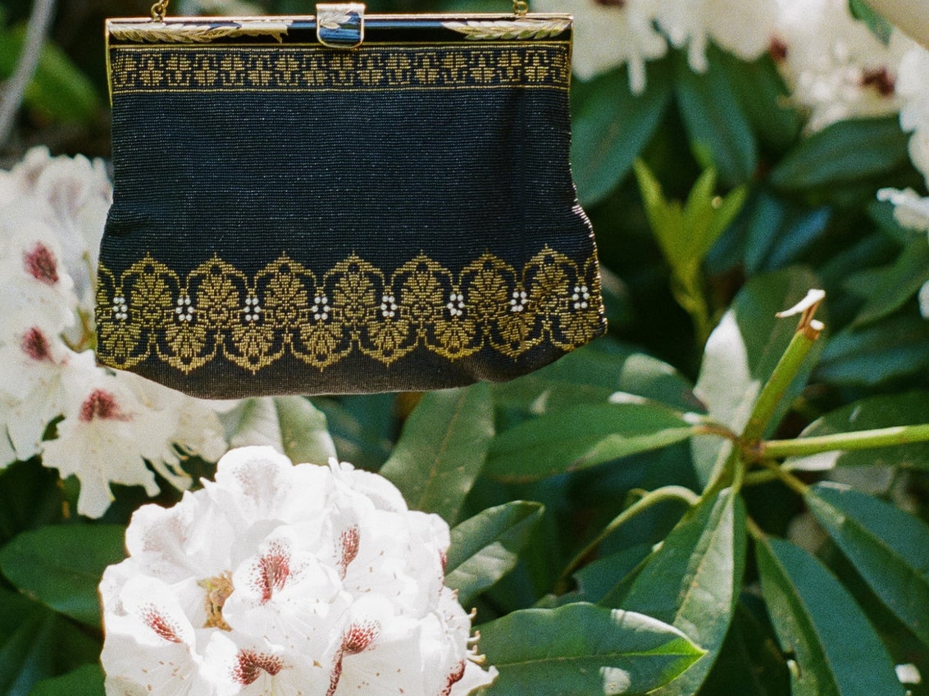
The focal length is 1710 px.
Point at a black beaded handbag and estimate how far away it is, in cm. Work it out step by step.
Pixel: (343, 194)
Endpoints: (116, 198), (570, 189)
Span in the image = sqrt((570 - 116)^2 + (198 - 189)^2) = 454 px
Physical span: about 18.7 cm
Distance from the camera = focal length * physical span / span in the image = 1710 * 18.7 / 454 = 70.4 cm
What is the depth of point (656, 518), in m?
0.859
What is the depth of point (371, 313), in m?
0.707
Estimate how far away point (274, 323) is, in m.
0.705
